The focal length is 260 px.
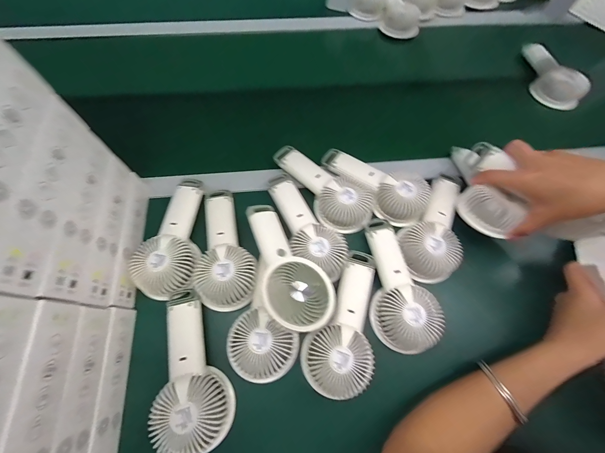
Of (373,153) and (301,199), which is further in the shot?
(373,153)

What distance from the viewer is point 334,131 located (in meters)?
0.725

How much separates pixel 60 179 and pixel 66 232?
0.175ft

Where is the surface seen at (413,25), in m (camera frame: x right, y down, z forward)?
(0.259, -0.468, 0.597)

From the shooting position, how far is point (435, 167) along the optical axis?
1.484ft

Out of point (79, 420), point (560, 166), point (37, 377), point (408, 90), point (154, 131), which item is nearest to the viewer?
point (37, 377)

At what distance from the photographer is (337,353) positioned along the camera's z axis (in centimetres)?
30.2

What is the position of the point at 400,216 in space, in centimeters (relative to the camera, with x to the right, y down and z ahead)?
(14.8, -1.5, 38.6)

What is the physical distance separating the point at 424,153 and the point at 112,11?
115.6cm

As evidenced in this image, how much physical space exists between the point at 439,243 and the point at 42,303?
1.445ft

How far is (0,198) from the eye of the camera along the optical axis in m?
0.198

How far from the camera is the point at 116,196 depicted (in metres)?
0.336

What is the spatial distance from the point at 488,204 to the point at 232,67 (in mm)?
700

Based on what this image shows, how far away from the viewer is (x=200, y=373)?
301mm

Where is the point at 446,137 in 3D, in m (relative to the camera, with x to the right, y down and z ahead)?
(0.303, -0.186, 0.538)

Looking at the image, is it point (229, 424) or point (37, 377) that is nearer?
point (37, 377)

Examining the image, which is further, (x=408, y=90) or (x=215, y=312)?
(x=408, y=90)

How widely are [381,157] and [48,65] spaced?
78.2cm

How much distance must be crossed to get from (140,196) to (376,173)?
36.9 centimetres

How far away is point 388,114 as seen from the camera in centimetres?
60.4

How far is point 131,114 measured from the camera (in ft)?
2.066

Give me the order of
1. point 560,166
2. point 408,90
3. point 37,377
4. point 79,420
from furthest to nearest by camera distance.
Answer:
point 408,90, point 560,166, point 79,420, point 37,377

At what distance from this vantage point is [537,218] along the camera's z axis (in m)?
0.318
